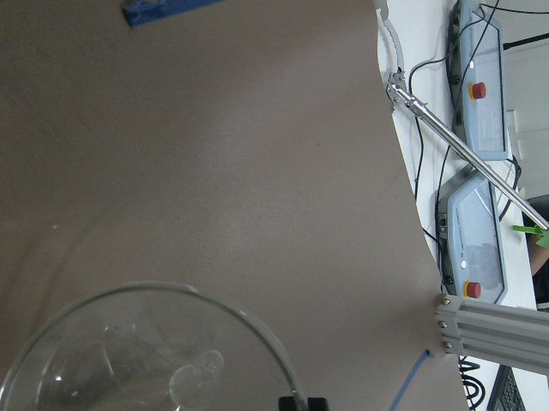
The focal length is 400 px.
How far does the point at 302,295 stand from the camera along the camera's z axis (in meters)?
0.299

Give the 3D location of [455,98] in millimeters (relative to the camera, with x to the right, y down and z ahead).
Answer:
(325, -197, 720)

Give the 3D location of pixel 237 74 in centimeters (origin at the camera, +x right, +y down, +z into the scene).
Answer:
(-2.4, -8.5, 25.4)

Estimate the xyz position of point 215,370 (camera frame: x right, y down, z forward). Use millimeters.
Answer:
(-35, 98, 239)

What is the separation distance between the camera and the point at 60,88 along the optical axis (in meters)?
0.182

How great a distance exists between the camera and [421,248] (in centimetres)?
43.0

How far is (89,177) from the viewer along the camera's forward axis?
192 millimetres

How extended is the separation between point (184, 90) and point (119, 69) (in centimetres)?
3.8

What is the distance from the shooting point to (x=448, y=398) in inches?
19.15

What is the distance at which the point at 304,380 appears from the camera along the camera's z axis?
0.987ft

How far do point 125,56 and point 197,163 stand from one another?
67 millimetres

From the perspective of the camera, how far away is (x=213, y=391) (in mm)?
237

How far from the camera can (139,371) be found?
0.673 feet

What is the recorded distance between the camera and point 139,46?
0.209 meters

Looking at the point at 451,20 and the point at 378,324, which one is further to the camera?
the point at 451,20

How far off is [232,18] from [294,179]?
0.115m

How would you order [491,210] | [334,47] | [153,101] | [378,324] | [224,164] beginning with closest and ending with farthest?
[153,101], [224,164], [334,47], [378,324], [491,210]

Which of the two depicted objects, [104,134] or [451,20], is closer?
[104,134]

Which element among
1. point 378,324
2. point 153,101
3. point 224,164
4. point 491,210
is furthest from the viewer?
point 491,210

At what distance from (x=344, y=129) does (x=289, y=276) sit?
0.436 ft

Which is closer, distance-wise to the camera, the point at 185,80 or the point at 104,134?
the point at 104,134

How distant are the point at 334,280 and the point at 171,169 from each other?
16.9 cm

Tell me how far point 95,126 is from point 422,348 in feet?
1.299
